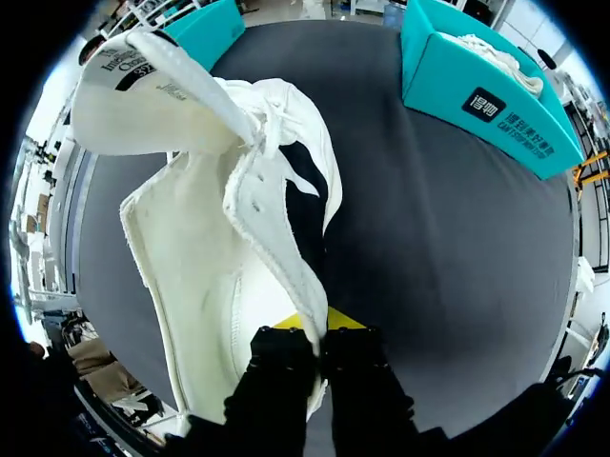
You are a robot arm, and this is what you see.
The distance between the lens and the surface at [404, 339] is 8 inches.
Relative to the camera, the surface at [405, 244] sits at a depth of 9 inches.
Measured from the camera, the farther of the surface at [432, 385] and the surface at [396, 94] is the surface at [396, 94].
A string stretched from the surface at [432, 385] to the surface at [343, 310] would measure 8 inches.
The camera sees the surface at [343, 310] at a depth of 9 inches.
In the real scene, the surface at [405, 244] and the surface at [457, 248] are separated by 3 inches, point to point.
As far as I can tell, the surface at [449, 376] is 8 inches from the camera.
The camera is separated from the surface at [457, 248] by 8 inches.
